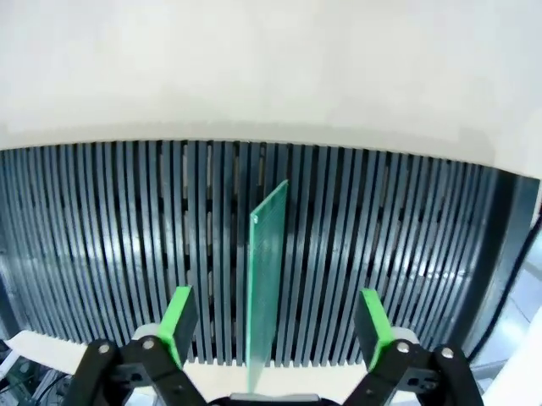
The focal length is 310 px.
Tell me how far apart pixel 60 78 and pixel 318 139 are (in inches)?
7.87

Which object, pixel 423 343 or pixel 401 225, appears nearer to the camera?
pixel 401 225

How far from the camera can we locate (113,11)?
162 mm

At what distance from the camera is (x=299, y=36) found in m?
0.18

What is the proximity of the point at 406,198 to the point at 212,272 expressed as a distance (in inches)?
5.55

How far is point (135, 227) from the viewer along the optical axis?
18.9 cm

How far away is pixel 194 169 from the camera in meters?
0.18

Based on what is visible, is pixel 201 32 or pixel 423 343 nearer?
pixel 201 32

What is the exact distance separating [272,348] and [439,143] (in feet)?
0.68

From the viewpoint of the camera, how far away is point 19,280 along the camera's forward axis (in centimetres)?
19.8

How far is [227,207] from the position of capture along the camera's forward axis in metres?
0.19

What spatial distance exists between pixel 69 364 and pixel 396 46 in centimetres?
43.4

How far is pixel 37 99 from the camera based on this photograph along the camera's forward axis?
17.7cm

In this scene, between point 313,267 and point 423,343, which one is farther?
point 423,343

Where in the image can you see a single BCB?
(267,270)

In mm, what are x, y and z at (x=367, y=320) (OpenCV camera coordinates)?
(41, 46, 119)

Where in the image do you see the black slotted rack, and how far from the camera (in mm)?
[127,236], 192 mm

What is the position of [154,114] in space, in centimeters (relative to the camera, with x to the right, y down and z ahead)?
(-7.9, -6.5, 18.8)

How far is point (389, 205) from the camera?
18.9 centimetres
